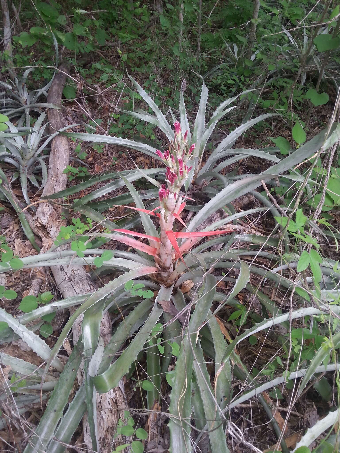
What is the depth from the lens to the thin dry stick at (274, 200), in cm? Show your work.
Edge pixels: (260, 180), (286, 217)
True size parallel to the image plane ~ 24.1 cm
Size in pixels = sqrt((286 - 260)**2 + (217 - 180)**2) = 45 px
Focal length ~ 270 px
Depth = focal length * true size / size in pixels = 270 * 24.1 / 45 = 144.6 cm
